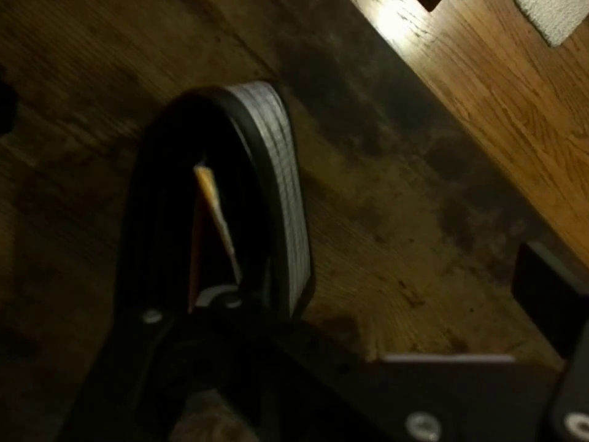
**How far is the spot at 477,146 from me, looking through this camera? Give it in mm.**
246mm.

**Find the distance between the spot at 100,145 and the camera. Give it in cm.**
21.7cm.

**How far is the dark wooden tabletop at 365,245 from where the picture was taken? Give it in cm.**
25.1cm.

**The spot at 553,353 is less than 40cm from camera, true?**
Yes.

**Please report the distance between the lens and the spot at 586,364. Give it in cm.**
8.3cm.

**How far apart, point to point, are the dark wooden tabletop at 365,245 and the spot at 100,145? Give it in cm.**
14.5cm.

